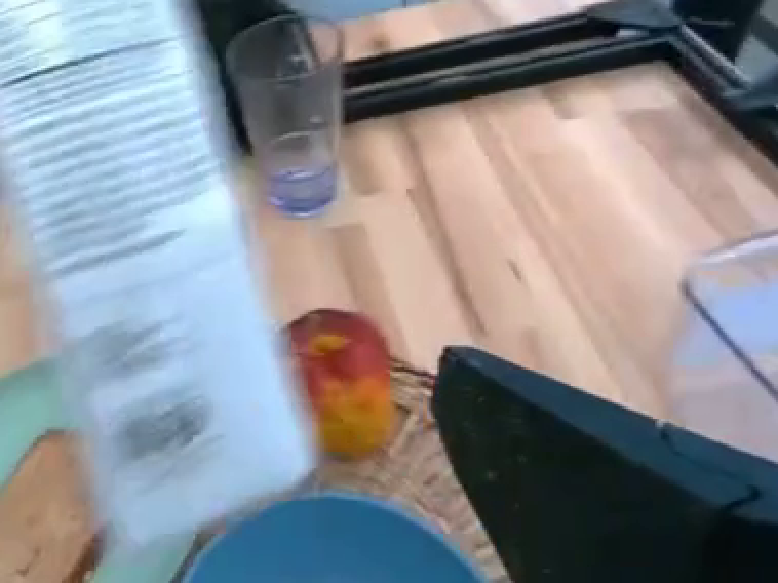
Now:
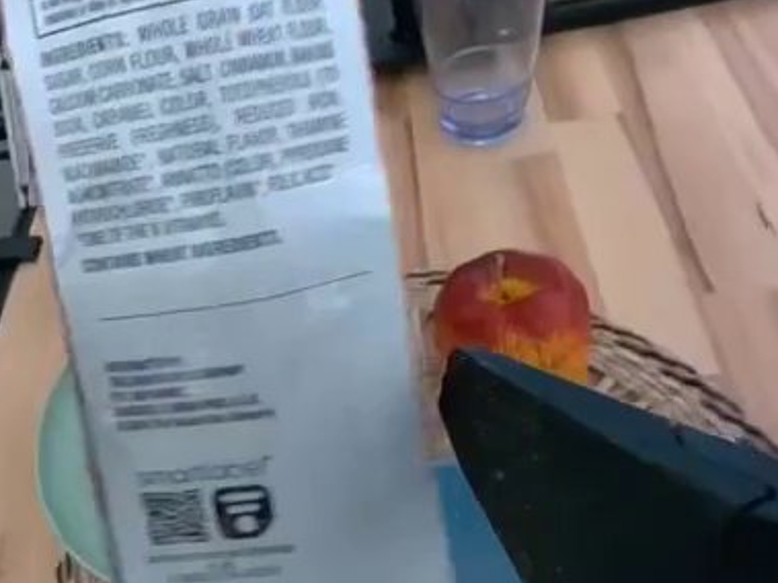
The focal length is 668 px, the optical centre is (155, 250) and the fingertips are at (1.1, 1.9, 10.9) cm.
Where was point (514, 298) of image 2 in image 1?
[329, 351]
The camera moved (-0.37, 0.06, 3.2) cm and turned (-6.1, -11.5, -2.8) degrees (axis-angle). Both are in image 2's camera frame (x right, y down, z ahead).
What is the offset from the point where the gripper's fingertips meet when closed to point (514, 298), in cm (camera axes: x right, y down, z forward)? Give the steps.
Match in image 1: (329, 351)
Lens distortion: small
Corrected for the turn = (329, 351) rotated by (6.1, 11.5, 2.8) degrees = (475, 296)
Parallax in x = 475 - 514 = -39 px
Pixels from centre = 475 - 155 = 320 px
Depth = (focal length * move right - pixels from centre * move ahead) / parallax = (668 * (-0.37) - 320 * 3.2) / (-39) = (-247.16 - 1024) / (-39) = -1271.16 / (-39) = 32.6 cm
Right of the camera ~ 17.7 cm
Down from the camera ~ 2.4 cm
Offset = (right, down, depth) - fingertips = (17.7, 2.4, 32.6) - (1.1, 1.9, 10.9) = (16.6, 0.5, 21.7) cm
Would closing now pinch that exact spot? no
